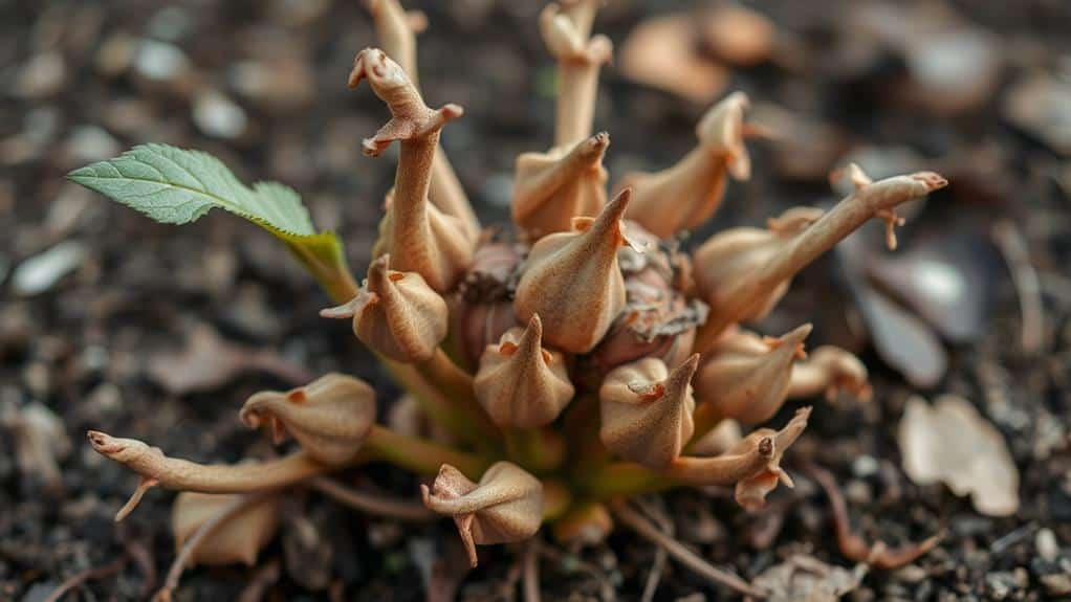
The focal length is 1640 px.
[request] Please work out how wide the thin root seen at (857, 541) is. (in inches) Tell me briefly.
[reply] The breadth of the thin root seen at (857, 541) is about 0.2 inches.
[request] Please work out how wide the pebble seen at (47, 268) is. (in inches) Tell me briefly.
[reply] The breadth of the pebble seen at (47, 268) is about 0.3 inches.
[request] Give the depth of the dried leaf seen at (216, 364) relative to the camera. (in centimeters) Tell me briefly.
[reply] The estimated depth of the dried leaf seen at (216, 364) from the camera is 34.5 centimeters.
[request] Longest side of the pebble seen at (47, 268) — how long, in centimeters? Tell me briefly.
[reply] The real-world length of the pebble seen at (47, 268) comes to approximately 1.8 centimeters.
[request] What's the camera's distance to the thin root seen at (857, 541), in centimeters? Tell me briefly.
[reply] The estimated depth of the thin root seen at (857, 541) from the camera is 30.8 centimeters.
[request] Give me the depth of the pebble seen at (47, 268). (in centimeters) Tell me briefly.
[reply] The depth of the pebble seen at (47, 268) is 36.6 centimeters.
